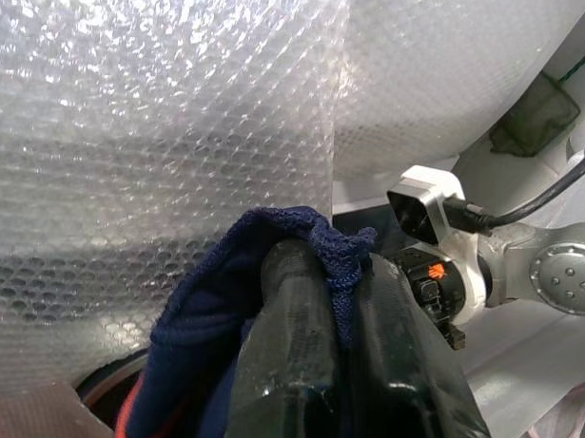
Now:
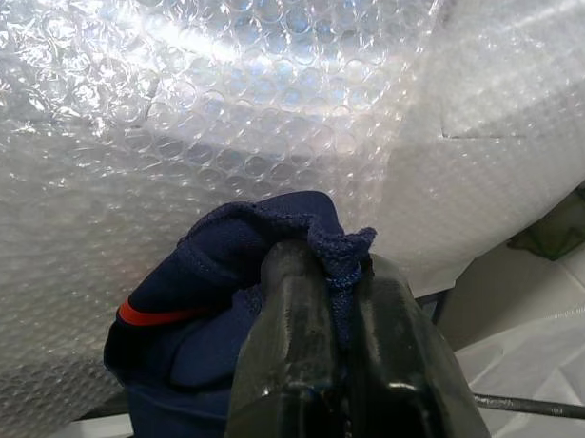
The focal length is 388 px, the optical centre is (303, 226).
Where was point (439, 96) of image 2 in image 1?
out of view
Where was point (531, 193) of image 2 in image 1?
[500, 56]
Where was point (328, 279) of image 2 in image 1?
on the gripper
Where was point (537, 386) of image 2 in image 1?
hidden
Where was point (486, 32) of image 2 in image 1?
out of view
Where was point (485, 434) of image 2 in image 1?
on the gripper
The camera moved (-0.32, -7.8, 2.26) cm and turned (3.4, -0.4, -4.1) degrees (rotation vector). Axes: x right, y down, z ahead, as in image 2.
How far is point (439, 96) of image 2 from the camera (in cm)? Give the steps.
Same point in image 1: out of view, so can't triangulate
Estimated depth: about 17.9 cm
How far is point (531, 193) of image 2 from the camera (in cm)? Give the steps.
Same point in image 1: (500, 56)
Lens distortion: small
Corrected for the turn = (500, 56) rotated by (-3.4, 0.4, 4.1) degrees = (510, 96)
Parallax in y = 96 - 193 = -97 px
Pixels from centre = 96 - 226 = -130 px
Depth = (focal length * move down - pixels from centre * move ahead) / parallax = (388 * (-7.8) - (-130) * 2.26) / (-97) = (-3026.4 - (-293.8)) / (-97) = -2732.6 / (-97) = 28.2 cm
